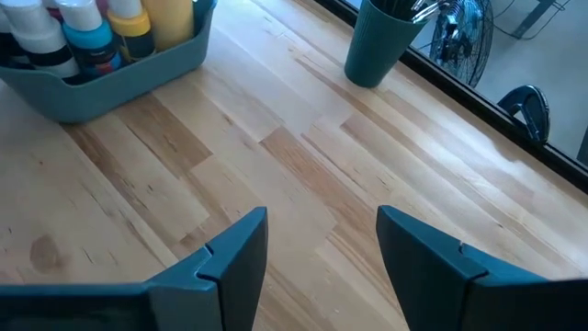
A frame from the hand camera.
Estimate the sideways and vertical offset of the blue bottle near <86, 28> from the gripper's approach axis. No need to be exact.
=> 19 centimeters left, then 8 centimeters up
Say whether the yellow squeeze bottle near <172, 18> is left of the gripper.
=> yep
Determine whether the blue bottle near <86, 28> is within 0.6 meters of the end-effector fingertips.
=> yep
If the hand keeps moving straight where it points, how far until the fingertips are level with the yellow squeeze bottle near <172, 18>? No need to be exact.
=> 23 centimeters
